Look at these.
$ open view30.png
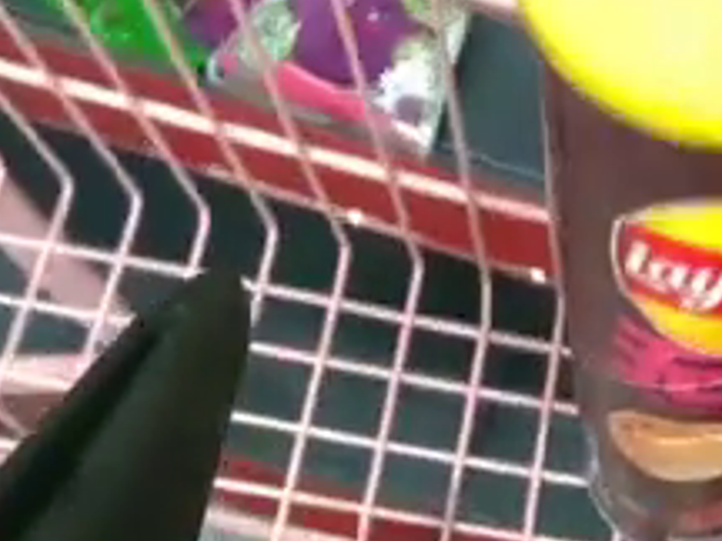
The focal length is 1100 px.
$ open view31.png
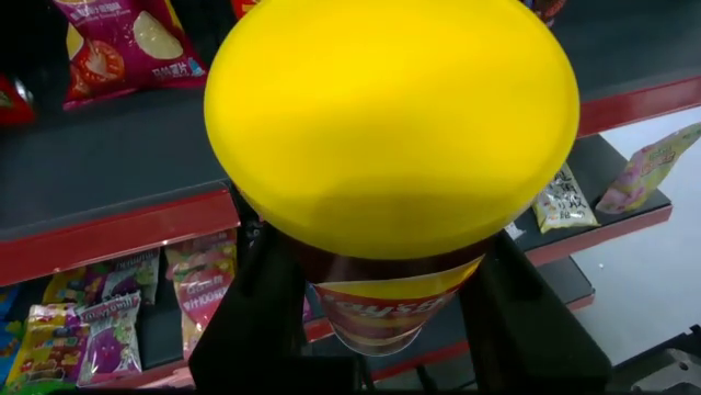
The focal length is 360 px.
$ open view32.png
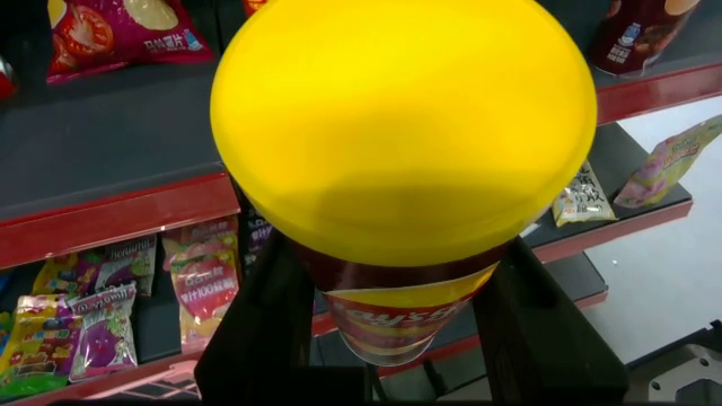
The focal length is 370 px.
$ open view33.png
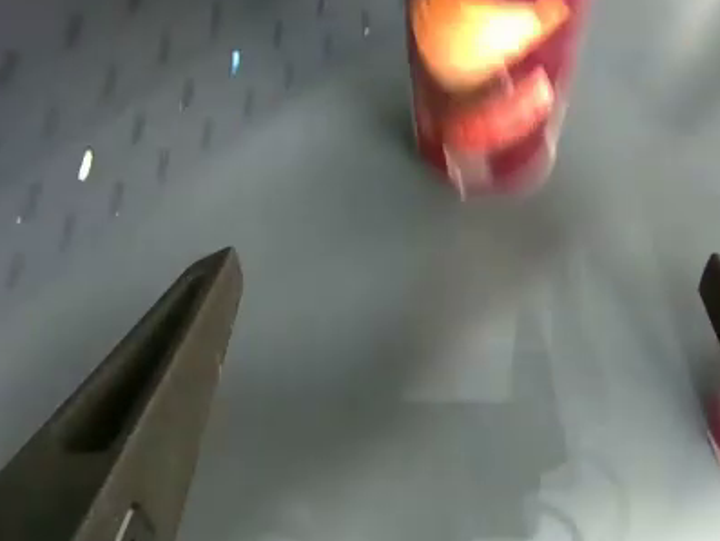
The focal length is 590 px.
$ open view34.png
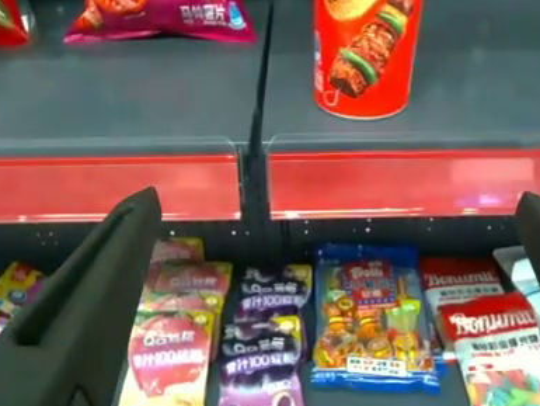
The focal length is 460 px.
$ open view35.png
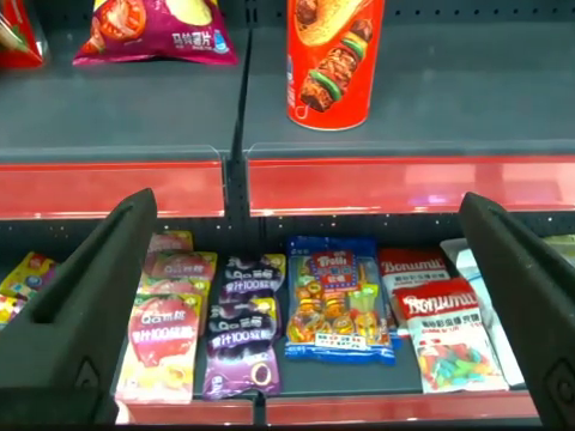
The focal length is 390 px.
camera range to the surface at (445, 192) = 10.5 in
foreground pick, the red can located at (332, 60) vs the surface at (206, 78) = the red can located at (332, 60)
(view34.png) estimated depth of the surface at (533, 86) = 11.9 in
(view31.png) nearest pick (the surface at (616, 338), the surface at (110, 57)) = the surface at (110, 57)
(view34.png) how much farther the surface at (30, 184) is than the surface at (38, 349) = 8.1 in
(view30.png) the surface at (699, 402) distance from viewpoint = 8.0 in
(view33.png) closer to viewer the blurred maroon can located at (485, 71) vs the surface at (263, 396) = the blurred maroon can located at (485, 71)
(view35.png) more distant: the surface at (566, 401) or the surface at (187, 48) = the surface at (187, 48)
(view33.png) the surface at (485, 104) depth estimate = 8.5 in
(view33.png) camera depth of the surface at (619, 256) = 9.3 in
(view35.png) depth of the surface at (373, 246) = 28.1 in
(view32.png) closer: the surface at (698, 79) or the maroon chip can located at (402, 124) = the maroon chip can located at (402, 124)
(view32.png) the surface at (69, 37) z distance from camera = 14.0 in
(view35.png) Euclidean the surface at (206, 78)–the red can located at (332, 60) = 6.2 in
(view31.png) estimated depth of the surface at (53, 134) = 15.1 in
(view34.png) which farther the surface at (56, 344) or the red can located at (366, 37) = the red can located at (366, 37)
